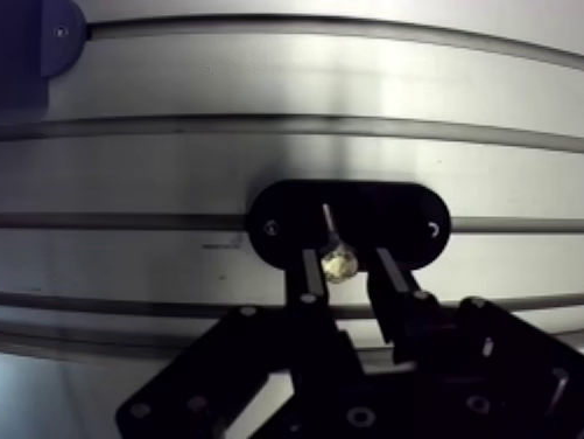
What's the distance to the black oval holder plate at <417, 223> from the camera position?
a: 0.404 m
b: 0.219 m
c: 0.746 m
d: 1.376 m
b: 0.219 m
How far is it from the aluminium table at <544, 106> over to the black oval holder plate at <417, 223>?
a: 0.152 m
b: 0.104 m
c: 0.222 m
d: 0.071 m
b: 0.104 m
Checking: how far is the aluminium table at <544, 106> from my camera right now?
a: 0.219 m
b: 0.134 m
a: 0.219 m
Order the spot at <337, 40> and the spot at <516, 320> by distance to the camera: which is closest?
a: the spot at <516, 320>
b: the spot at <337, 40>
a: the spot at <516, 320>
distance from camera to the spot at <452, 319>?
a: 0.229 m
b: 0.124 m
b: 0.124 m
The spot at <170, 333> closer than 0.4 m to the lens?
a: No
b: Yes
b: Yes
